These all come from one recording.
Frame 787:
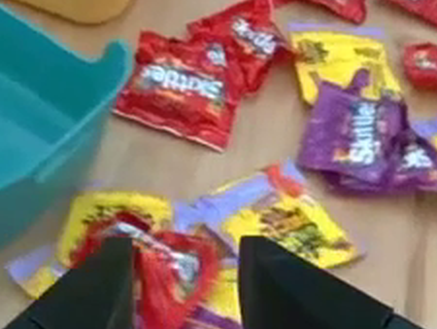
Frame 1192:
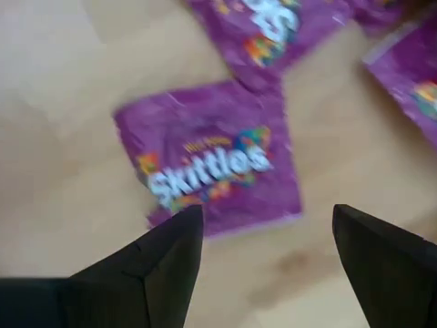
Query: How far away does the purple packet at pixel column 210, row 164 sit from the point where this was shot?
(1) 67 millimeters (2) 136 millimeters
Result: (2) 136 millimeters
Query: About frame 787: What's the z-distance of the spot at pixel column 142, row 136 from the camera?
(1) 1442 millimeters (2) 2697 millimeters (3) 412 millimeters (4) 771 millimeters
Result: (3) 412 millimeters
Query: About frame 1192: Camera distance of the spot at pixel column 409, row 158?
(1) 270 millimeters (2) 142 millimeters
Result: (2) 142 millimeters
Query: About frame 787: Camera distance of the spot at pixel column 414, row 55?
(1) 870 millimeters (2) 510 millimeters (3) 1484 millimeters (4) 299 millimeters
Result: (2) 510 millimeters
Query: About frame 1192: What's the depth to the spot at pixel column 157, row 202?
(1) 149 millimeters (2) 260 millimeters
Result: (1) 149 millimeters
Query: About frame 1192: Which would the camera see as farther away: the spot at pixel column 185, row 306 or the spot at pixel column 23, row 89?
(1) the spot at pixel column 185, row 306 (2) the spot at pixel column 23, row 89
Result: (2) the spot at pixel column 23, row 89
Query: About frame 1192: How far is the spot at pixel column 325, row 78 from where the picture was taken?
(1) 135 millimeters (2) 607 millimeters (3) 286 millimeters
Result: (1) 135 millimeters
